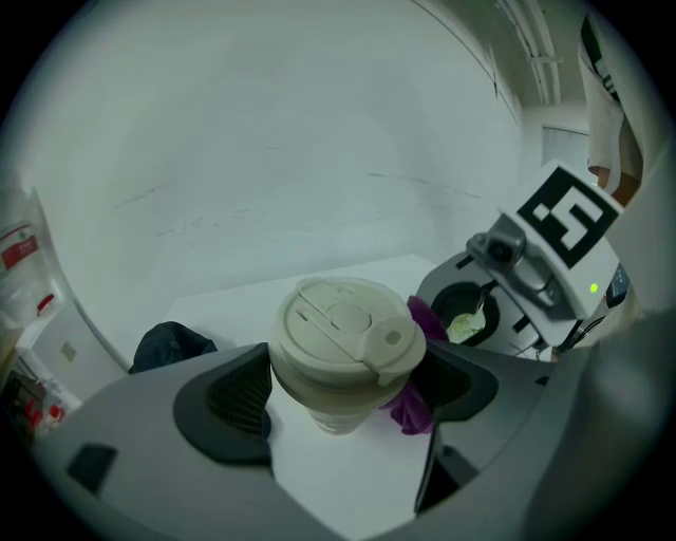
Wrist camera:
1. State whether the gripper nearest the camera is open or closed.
The gripper is partly open, with its fingers closed around an object.
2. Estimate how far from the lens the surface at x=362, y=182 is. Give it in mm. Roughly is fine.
483 mm.
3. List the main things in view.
Lidded cup, gripper fingers, purple object, dark object, black-and-white marker, white table
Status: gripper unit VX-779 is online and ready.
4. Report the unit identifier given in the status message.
The unit identifier is VX-779.
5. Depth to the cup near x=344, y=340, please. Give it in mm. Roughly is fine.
85 mm.
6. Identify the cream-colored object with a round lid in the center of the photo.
It is a cup with a lid.
